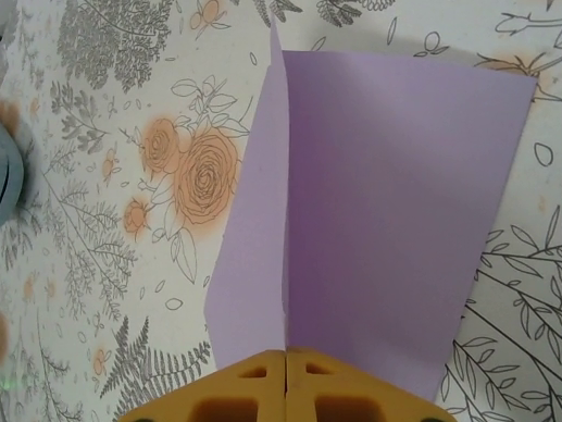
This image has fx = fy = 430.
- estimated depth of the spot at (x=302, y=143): 145 millimetres
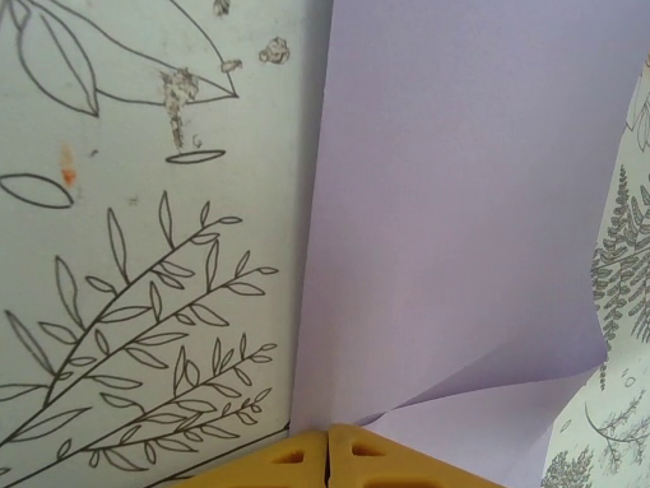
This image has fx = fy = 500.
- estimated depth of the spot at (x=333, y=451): 78 millimetres
